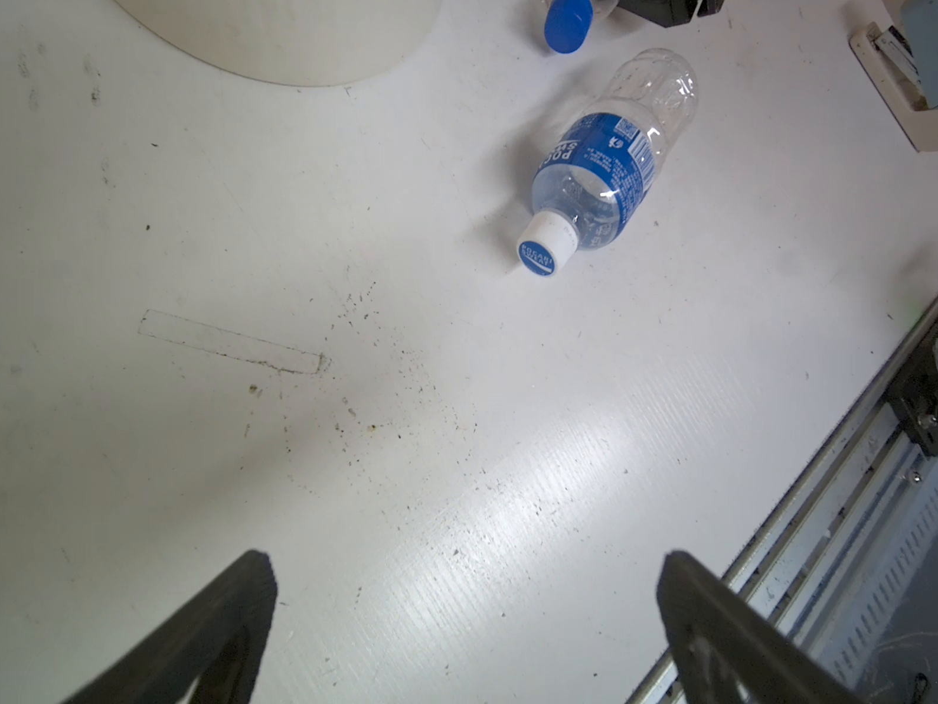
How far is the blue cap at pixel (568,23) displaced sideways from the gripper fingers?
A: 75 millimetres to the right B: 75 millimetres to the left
A: 75 millimetres to the right
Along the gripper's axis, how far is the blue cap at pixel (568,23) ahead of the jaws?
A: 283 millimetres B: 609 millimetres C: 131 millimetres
A: 283 millimetres
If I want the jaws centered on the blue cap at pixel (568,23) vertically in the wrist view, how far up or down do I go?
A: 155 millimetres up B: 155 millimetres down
A: 155 millimetres up
